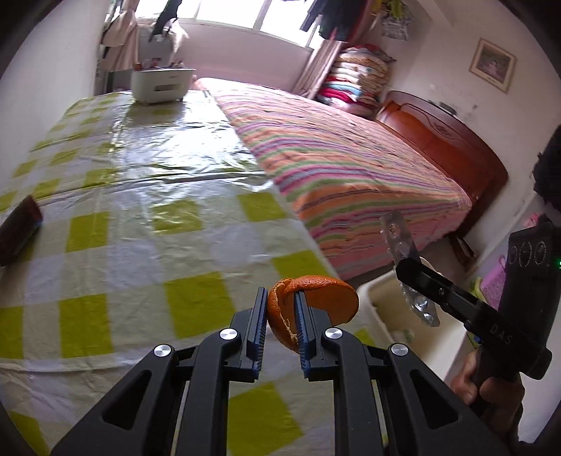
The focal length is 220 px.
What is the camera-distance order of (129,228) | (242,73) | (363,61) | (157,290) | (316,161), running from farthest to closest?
(242,73), (363,61), (316,161), (129,228), (157,290)

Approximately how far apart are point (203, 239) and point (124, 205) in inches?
4.50

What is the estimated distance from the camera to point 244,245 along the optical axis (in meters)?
0.23

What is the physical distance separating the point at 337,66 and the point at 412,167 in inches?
83.07

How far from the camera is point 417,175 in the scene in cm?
84.9

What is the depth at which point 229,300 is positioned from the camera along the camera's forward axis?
0.584ft

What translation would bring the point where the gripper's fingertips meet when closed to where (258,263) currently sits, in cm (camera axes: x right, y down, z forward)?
(-2.2, -1.0, 8.6)

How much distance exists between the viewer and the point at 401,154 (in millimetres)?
1144

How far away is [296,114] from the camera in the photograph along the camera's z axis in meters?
0.76

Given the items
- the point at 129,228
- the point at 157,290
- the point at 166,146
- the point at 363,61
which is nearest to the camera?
the point at 157,290

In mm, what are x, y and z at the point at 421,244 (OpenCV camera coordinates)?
(758, 32, 979)

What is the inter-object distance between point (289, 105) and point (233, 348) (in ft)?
3.48

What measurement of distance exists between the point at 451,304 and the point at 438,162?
2.16 m

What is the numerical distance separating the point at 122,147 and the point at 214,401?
1.373 feet

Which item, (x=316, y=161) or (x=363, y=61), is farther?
(x=363, y=61)

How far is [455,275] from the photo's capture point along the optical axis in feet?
4.16

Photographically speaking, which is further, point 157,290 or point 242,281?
point 242,281

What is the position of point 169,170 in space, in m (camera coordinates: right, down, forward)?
(-0.166, -0.101, 0.279)

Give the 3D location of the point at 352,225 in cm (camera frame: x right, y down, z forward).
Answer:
(16.0, -2.9, 46.0)

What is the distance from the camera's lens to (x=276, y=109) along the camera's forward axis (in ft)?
2.43

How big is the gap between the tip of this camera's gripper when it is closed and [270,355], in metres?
0.06

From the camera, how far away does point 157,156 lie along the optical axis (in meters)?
0.30

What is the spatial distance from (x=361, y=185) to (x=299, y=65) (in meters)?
2.76

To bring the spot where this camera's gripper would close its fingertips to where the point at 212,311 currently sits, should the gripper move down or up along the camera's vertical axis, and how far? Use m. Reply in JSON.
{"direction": "down", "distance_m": 0.026}

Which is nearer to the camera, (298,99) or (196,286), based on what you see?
(196,286)

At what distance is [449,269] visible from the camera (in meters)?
1.29

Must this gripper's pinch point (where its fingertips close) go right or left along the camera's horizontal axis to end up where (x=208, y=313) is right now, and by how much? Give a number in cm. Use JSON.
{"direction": "left", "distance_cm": 5.9}
